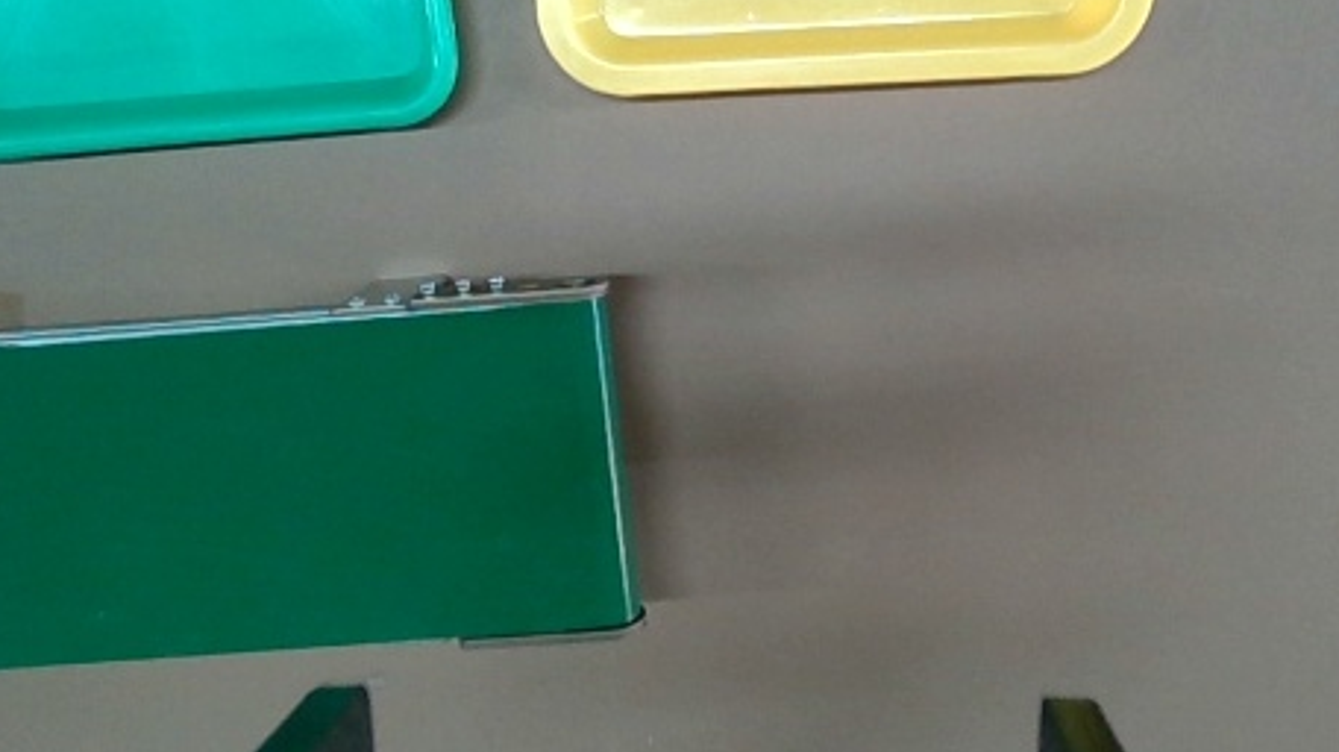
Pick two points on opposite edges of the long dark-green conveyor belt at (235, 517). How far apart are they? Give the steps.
Actual size ≈ 15.2 cm
Opposite edges: (223, 317), (244, 652)
Size in pixels = √((244 - 223)² + (652 - 317)²) = 336 px
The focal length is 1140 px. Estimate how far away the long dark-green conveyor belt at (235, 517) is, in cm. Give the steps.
Distance = focal length × actual size / size in pixels = 1140 × 15.2 / 336 = 51.6 cm
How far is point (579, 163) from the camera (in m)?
0.528
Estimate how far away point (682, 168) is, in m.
0.529
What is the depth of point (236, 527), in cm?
49.3
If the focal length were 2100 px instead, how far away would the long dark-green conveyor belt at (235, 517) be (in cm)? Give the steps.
Distance = focal length × actual size / size in pixels = 2100 × 15.2 / 336 = 95.0 cm
